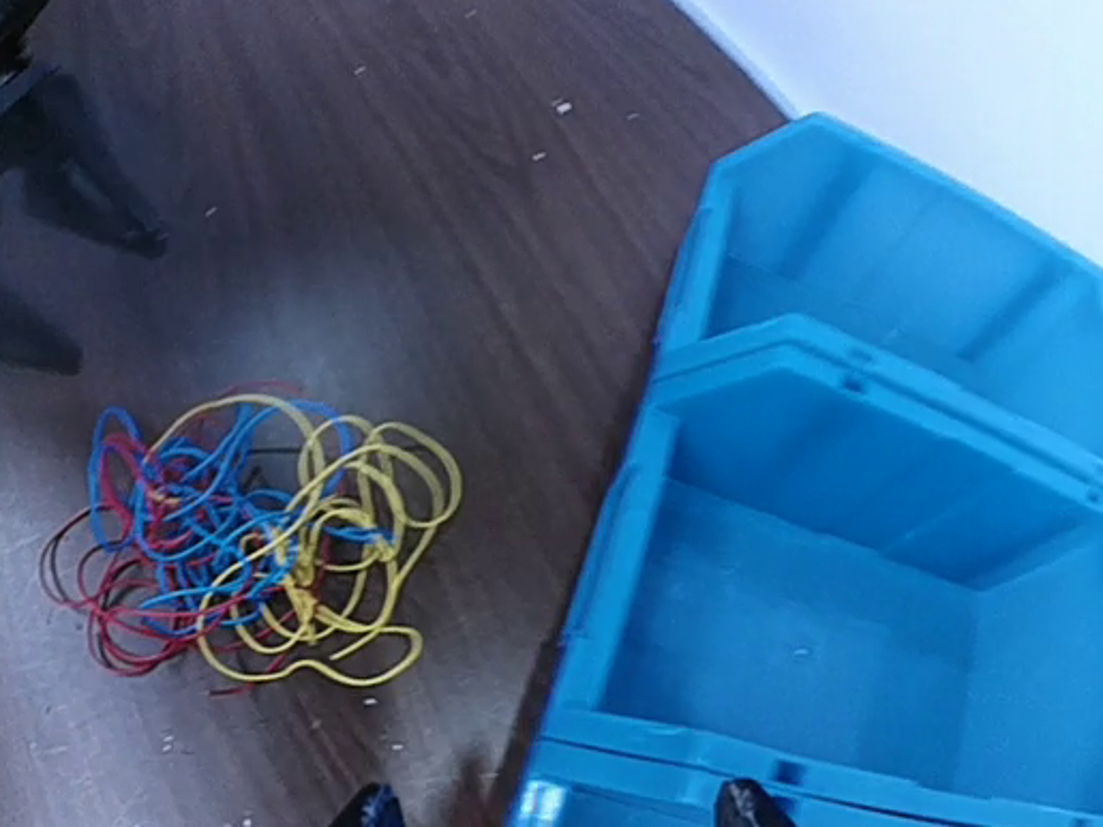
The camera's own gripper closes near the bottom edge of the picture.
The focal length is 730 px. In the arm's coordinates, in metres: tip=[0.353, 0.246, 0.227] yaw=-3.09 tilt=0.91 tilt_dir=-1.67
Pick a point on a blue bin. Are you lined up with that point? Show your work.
Blue bin: at (849, 598)
Spot straight below the gripper: (464, 797)
Gap right in the image ≈ 0.188 m
Gap up in the image ≈ 0.087 m
Image right, in the arm's axes = (cos(yaw), sin(yaw)) = (cos(-3.09), sin(-3.09)) = (-0.999, -0.052)
Image up, in the arm's axes = (-sin(yaw), cos(yaw)) = (0.052, -0.999)
Move = gap right * image right + gap up * image up = 0.188 * (-0.999, -0.052) + 0.087 * (0.052, -0.999) = (-0.183, -0.097) m
Target = tip + move = (0.353, 0.246) + (-0.183, -0.097) = (0.170, 0.149) m
Length of the move = sqrt((-0.183)^2 + (-0.097)^2) = 0.207 m
Lined up (within 0.02 m)? 0.207 >= 0.02, so no
